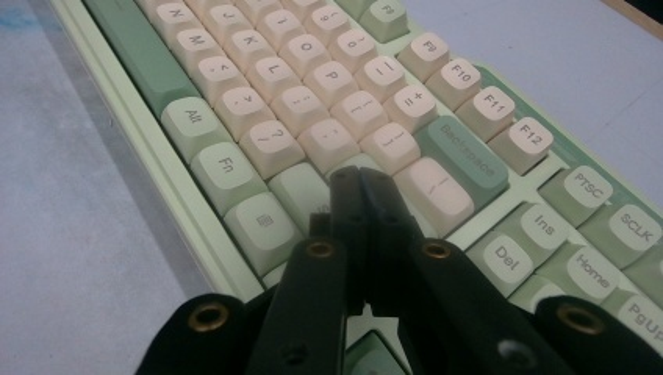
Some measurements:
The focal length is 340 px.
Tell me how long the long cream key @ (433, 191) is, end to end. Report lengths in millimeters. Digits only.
25
